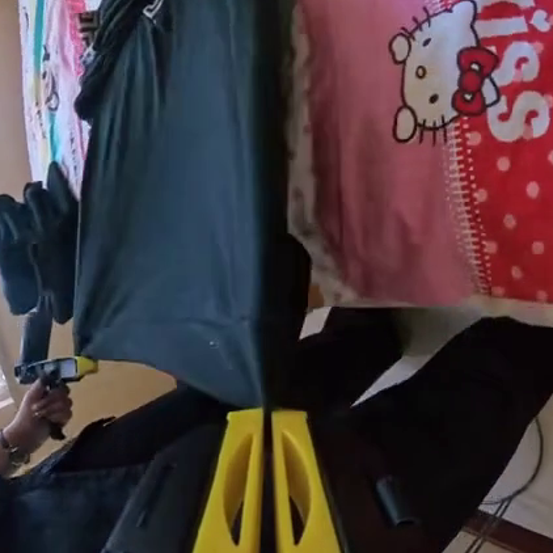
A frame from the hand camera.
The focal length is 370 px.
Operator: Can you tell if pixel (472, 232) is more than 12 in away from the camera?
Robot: no
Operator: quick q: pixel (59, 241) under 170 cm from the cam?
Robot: yes
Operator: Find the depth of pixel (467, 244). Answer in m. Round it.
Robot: about 0.19 m
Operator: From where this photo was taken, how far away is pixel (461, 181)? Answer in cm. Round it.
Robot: about 19 cm
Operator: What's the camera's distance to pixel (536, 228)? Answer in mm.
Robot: about 164 mm
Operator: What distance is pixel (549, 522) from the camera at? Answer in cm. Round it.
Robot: about 57 cm
